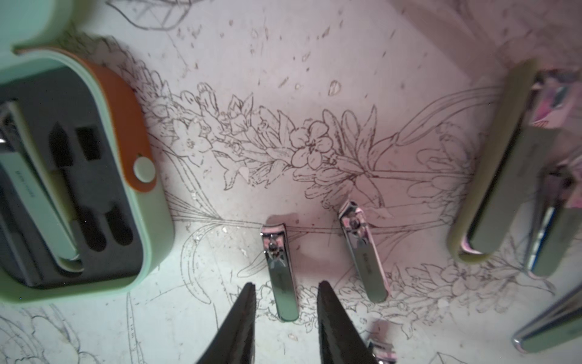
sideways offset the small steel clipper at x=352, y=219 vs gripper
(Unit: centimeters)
right: 3.0 centimetres

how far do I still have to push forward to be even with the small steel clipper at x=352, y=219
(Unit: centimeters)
1.4 centimetres

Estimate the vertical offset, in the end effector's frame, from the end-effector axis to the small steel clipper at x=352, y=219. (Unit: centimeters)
up: 3.0 centimetres

